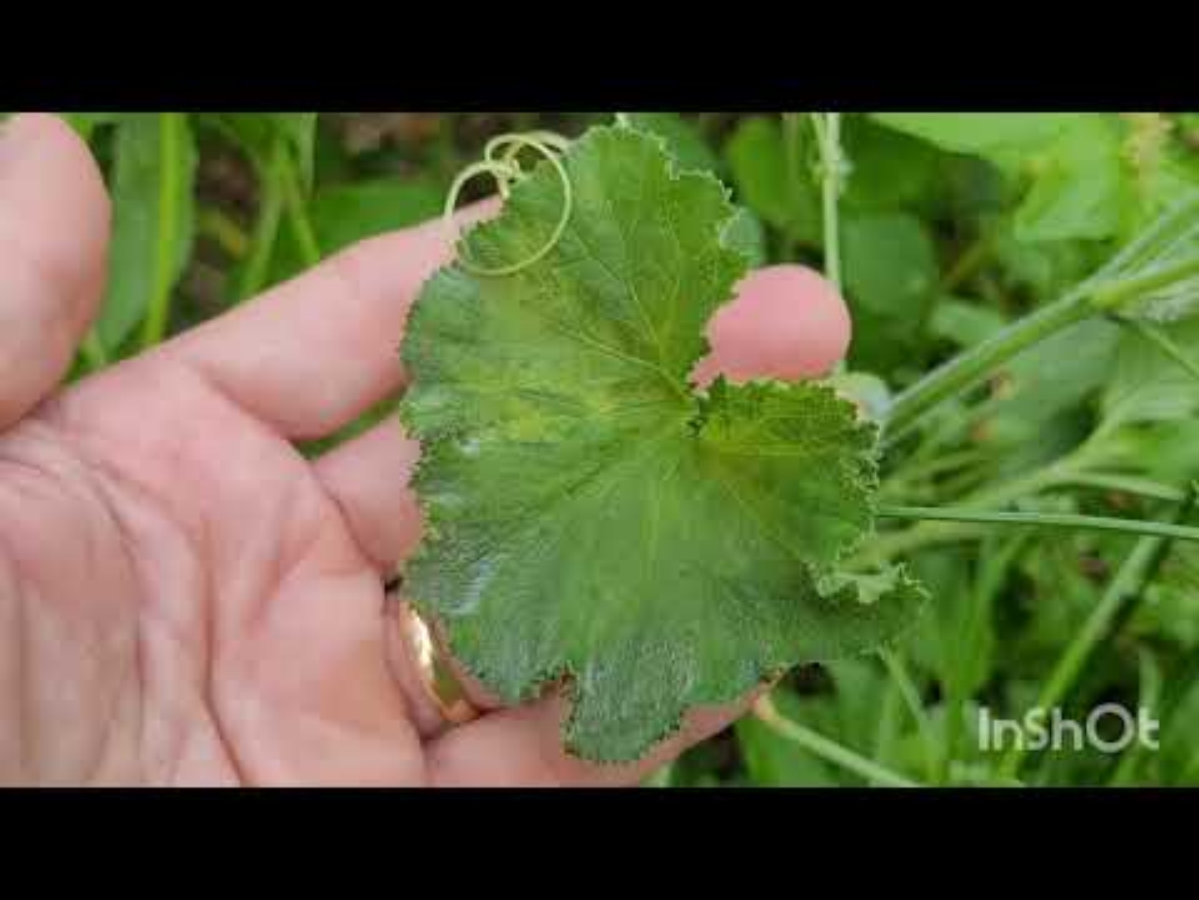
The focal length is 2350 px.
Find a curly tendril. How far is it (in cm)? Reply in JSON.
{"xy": [505, 178], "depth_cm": 33.8}
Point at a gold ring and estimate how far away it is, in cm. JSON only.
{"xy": [433, 668], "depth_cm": 35.0}
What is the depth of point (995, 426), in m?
0.394
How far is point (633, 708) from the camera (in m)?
0.322
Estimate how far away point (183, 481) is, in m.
0.341
